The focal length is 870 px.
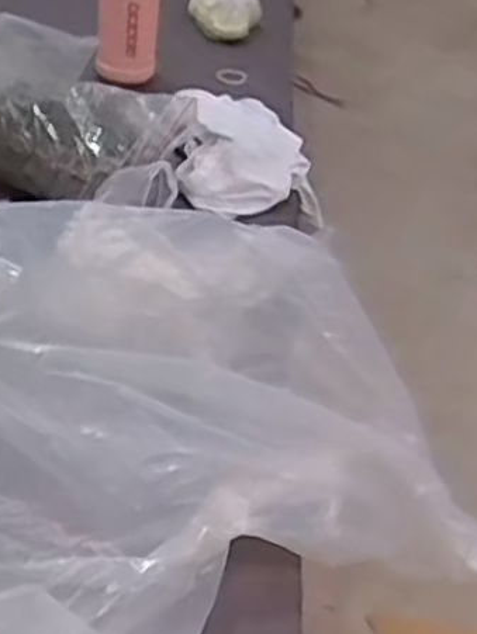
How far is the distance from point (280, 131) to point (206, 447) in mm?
764

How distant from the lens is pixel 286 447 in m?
0.76

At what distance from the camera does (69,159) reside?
42.04 inches

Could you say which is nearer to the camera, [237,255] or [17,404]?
[17,404]

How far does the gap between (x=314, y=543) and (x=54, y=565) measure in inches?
8.33

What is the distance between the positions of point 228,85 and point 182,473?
1.05m

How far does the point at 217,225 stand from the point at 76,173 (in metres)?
0.29

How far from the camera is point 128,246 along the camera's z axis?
84.0cm

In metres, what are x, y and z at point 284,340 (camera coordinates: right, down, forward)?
(0.047, 0.026, 0.896)

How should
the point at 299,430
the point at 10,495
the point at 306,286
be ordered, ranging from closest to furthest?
the point at 10,495
the point at 299,430
the point at 306,286

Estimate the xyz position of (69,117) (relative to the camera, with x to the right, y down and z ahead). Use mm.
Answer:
(-209, -244, 1075)

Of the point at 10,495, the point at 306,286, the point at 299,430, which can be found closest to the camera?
the point at 10,495

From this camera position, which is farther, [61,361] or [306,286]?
[306,286]

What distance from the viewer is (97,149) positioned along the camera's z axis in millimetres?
1080

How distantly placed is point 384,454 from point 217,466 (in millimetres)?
177

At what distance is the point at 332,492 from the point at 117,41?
1003 millimetres

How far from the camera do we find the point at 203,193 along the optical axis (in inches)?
47.39

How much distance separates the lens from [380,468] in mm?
792

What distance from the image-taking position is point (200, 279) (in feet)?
2.78

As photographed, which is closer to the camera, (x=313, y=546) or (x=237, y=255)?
(x=313, y=546)

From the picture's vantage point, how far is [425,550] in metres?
0.79

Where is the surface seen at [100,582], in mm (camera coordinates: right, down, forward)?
(-104, 202, 638)

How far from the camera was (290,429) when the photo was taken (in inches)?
30.73
